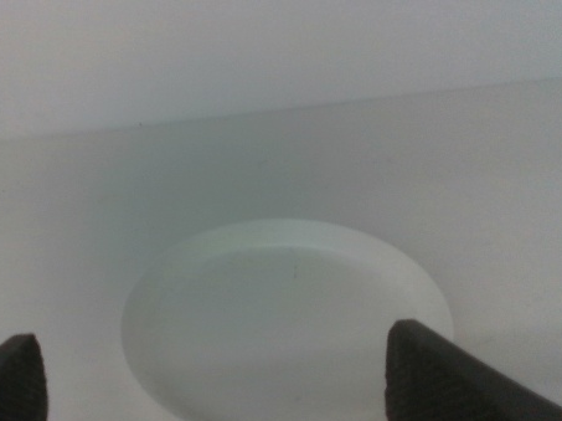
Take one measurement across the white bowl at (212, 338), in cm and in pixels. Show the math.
Physical size ≈ 18.6 cm
Opposite edges: (122, 331), (452, 331)
Size in pixels = 452 − 122 = 330 px
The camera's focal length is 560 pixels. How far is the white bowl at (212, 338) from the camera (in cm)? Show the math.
Distance = focal length × physical size / size in pixels = 560 × 18.6 / 330 = 31.6 cm
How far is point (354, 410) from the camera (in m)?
0.284
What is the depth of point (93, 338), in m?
0.350
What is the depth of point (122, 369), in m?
0.325
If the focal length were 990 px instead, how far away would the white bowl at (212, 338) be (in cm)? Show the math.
Distance = focal length × physical size / size in pixels = 990 × 18.6 / 330 = 55.8 cm
